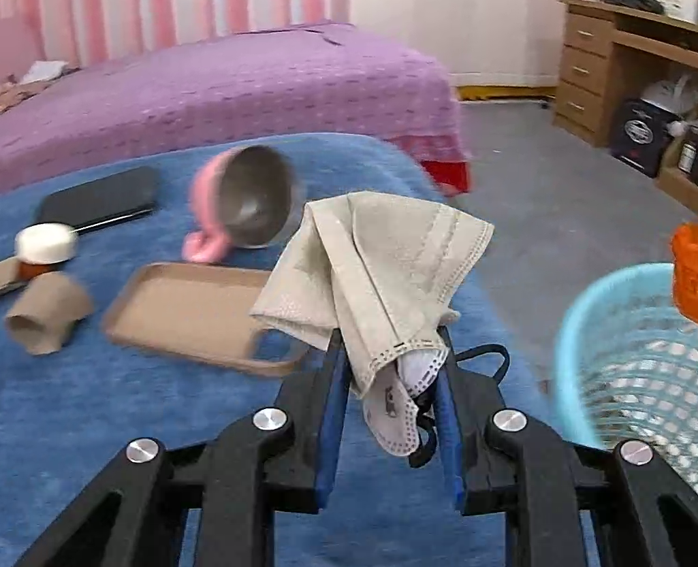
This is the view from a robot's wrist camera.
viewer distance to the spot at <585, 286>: 99.5 centimeters
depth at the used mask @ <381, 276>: 12.2 centimeters
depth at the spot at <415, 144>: 104.4 centimeters
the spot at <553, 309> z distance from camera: 94.5 centimeters
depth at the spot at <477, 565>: 13.9 centimeters
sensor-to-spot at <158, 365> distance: 23.5 centimeters
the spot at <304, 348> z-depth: 23.1 centimeters
